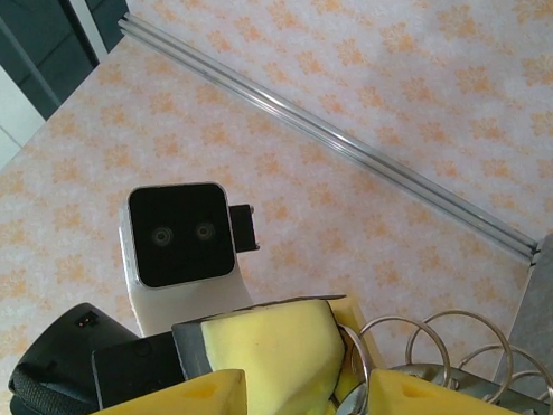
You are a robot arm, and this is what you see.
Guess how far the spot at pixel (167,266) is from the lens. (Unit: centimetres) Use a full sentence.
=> The range from the camera to the spot at pixel (167,266) is 18.2 cm.
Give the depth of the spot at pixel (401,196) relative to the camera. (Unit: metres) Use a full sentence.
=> Measured from the camera, the spot at pixel (401,196) is 0.869 m away.
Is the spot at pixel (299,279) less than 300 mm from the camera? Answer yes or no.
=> No.
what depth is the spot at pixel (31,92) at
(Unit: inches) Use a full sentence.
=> Relative to the camera, the spot at pixel (31,92) sits at a depth of 103.4 in.
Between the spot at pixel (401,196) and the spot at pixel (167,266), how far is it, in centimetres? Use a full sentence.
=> The vector from the spot at pixel (167,266) to the spot at pixel (401,196) has a length of 75.0 cm.
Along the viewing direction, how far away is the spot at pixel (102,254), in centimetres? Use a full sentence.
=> The range from the camera to the spot at pixel (102,254) is 79.1 cm.
